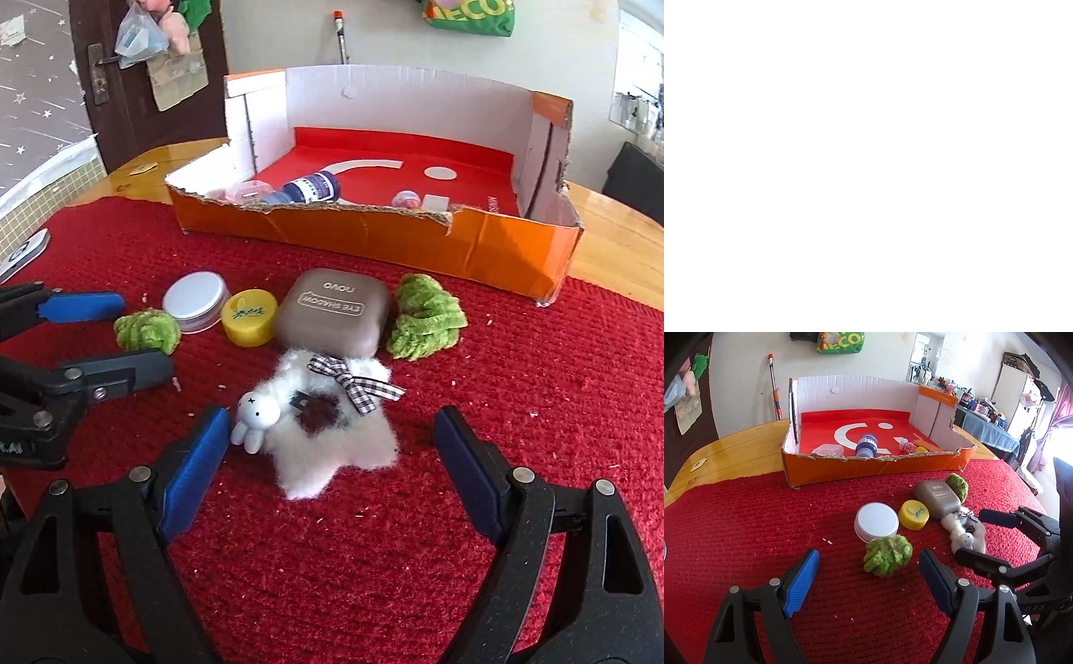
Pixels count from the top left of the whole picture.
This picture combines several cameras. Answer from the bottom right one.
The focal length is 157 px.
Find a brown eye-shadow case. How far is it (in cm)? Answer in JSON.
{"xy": [939, 498], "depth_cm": 15.3}
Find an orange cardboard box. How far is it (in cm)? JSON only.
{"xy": [873, 469], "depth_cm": 17.0}
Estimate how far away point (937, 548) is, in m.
0.136
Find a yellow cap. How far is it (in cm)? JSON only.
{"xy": [914, 514], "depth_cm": 14.2}
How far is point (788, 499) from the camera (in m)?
0.149
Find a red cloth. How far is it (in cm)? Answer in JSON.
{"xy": [740, 531], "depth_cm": 11.6}
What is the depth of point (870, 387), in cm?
26.0
